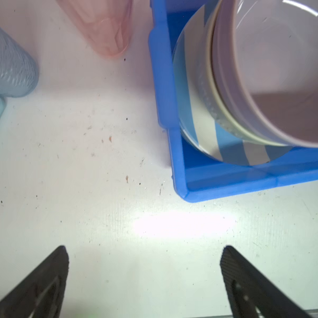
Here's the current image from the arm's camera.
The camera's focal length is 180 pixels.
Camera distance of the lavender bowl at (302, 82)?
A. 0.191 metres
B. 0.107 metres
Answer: A
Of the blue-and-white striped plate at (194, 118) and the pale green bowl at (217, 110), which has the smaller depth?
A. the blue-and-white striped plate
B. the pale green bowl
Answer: B
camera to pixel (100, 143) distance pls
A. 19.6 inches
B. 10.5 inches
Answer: B
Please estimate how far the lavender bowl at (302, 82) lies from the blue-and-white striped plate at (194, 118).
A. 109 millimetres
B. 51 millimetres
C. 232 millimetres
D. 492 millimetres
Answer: A
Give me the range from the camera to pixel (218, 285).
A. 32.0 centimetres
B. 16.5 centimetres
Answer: A
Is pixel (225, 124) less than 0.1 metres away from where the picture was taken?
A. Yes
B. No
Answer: B
